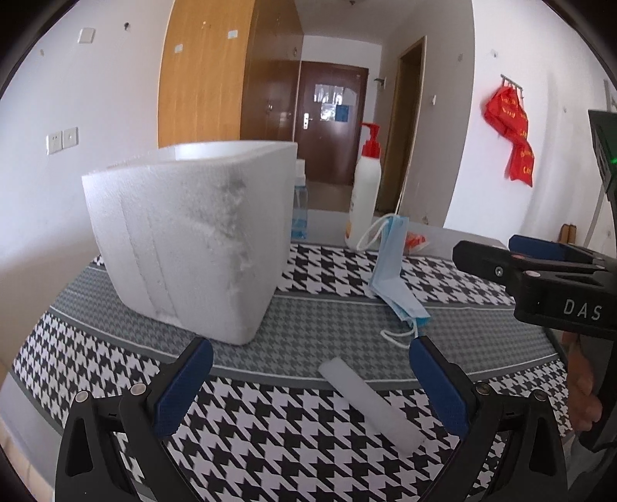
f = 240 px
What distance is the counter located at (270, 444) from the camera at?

13 centimeters

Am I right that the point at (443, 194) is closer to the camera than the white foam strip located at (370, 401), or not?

No

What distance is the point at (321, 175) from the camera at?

361 centimeters

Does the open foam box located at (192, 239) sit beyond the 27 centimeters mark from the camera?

No

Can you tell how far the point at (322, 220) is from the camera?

46 centimeters

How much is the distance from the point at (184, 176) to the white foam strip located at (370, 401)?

21 centimeters

